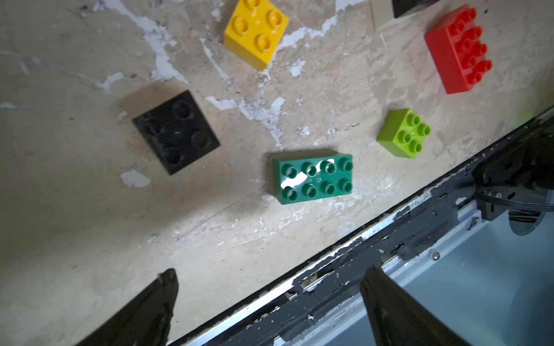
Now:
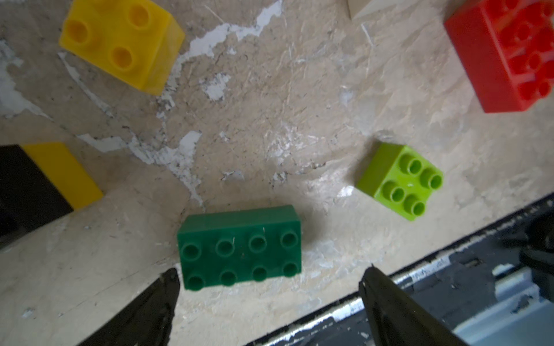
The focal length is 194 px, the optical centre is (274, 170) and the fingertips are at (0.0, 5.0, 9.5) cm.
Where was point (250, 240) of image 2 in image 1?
[326, 166]
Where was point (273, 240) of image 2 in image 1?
[339, 166]
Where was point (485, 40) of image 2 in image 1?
[447, 47]
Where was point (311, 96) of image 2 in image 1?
[352, 77]
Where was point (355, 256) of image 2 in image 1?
[376, 190]
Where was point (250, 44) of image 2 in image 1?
[318, 41]
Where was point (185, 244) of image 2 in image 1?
[289, 168]
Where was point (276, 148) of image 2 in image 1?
[330, 112]
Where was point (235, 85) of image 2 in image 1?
[307, 67]
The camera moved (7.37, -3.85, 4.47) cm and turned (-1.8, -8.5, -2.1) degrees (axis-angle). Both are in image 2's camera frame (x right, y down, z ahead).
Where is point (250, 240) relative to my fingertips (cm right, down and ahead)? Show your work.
In image 1: (326, 166)
Lens distortion: small
Without the rotation = (326, 166) rotated by (1.8, 8.5, 2.1) degrees = (359, 162)
Shift in x = 359 − 250 = 109 px
Pixels from centre = 359 − 274 = 85 px
Depth = (focal length × move right − pixels from centre × move ahead) ÷ shift = (194 × 7.37 − 85 × 4.47) ÷ 109 = (1429.78 − 379.95) ÷ 109 = 1049.83 ÷ 109 = 9.6 cm
Right of the camera ≈ -1.2 cm
Down from the camera ≈ 3.3 cm
Offset = (right, down, depth) − fingertips = (-1.2, 3.3, 9.6) − (0.0, 5.0, 9.5) = (-1.2, -1.7, 0.1) cm
Would the fingertips close on that exact spot? maybe
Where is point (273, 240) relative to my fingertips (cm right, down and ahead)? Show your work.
In image 1: (339, 166)
Lens distortion: small
Without the rotation = (339, 166) rotated by (1.8, 8.5, 2.1) degrees = (373, 163)
Shift in x = 373 − 273 = 100 px
Pixels from centre = 373 − 274 = 99 px
Depth = (focal length × move right − pixels from centre × move ahead) ÷ shift = (194 × 7.37 − 99 × 4.47) ÷ 100 = (1429.78 − 442.53) ÷ 100 = 987.25 ÷ 100 = 9.9 cm
Right of the camera ≈ -0.1 cm
Down from the camera ≈ 3.3 cm
Offset = (right, down, depth) − fingertips = (-0.1, 3.3, 9.9) − (0.0, 5.0, 9.5) = (-0.1, -1.7, 0.4) cm
Would the fingertips close on that exact spot? maybe
